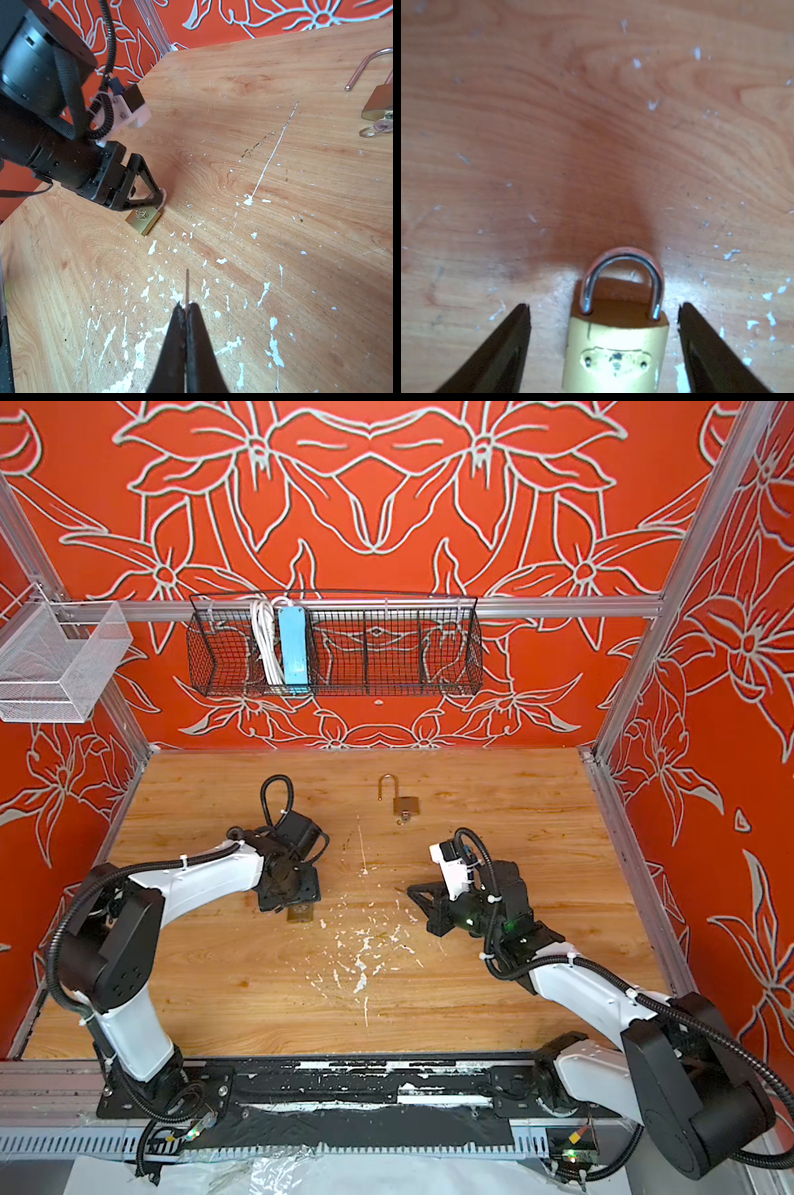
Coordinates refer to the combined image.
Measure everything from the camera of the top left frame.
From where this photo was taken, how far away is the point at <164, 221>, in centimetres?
32.0 cm
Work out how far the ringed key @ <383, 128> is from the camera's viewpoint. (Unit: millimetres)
244 mm
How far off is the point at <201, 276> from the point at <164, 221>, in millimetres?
102 mm
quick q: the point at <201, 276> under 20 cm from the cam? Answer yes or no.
no
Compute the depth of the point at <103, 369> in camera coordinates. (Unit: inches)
9.4 in
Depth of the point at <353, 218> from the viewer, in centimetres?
21.8 cm
